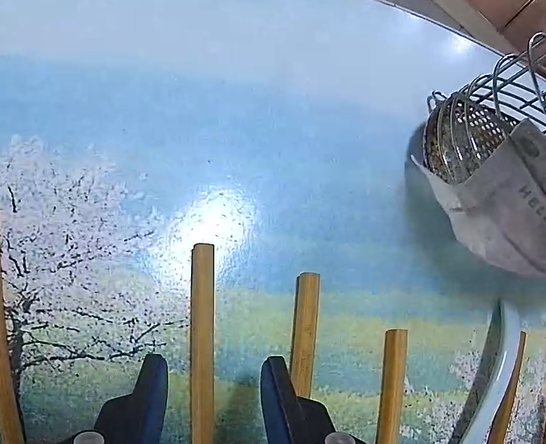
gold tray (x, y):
Not in view
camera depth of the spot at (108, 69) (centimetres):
15.3
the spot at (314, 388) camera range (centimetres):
14.1
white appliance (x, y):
White appliance not found
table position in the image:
(89, 15)
